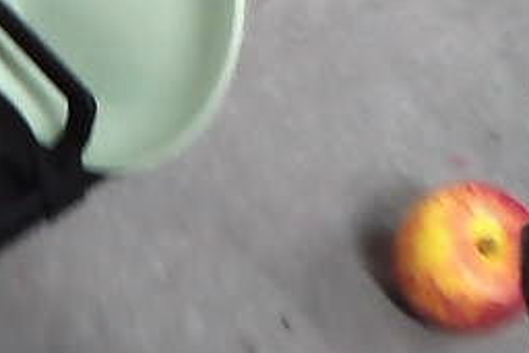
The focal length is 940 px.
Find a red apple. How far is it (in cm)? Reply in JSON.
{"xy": [461, 238], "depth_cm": 46.8}
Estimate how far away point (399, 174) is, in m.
0.565
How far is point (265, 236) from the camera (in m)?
0.520
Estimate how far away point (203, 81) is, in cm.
44.7
